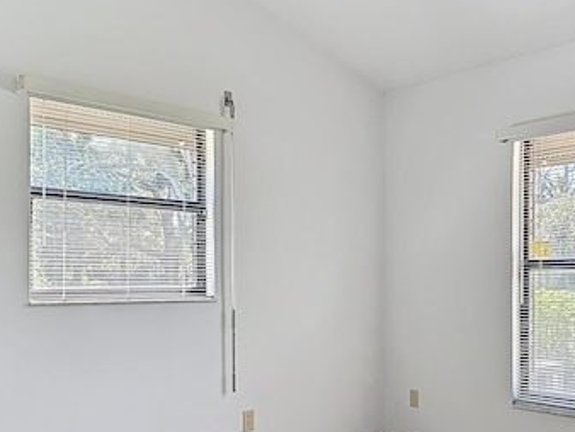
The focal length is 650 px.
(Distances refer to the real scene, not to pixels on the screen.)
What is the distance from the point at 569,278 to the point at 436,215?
0.98 metres

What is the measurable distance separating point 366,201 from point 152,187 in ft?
4.91

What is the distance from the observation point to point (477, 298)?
374 centimetres

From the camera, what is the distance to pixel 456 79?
13.1 feet

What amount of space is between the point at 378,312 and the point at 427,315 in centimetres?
40

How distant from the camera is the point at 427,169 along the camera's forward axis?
4129mm

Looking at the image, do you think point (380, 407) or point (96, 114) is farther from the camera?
point (380, 407)

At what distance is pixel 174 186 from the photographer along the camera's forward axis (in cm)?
349

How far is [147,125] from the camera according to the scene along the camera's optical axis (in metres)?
3.43

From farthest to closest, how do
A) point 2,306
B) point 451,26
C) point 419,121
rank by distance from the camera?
point 419,121 → point 451,26 → point 2,306

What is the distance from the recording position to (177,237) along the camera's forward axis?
3478 mm

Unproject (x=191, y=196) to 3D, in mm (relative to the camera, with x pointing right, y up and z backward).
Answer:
(-490, 94, -3551)

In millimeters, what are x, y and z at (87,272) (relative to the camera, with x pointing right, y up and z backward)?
(-912, -273, -3181)

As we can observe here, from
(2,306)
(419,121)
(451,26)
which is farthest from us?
(419,121)

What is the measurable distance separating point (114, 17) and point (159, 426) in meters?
1.99

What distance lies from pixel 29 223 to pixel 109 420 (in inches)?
38.3

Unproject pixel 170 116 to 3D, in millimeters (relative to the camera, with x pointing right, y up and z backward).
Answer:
(-565, 486, -3440)

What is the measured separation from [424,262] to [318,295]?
2.33ft

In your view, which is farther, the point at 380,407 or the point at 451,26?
the point at 380,407

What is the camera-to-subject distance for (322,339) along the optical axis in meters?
3.99

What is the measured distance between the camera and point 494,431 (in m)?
3.58

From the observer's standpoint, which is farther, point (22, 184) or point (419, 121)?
point (419, 121)

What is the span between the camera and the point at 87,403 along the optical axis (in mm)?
3100
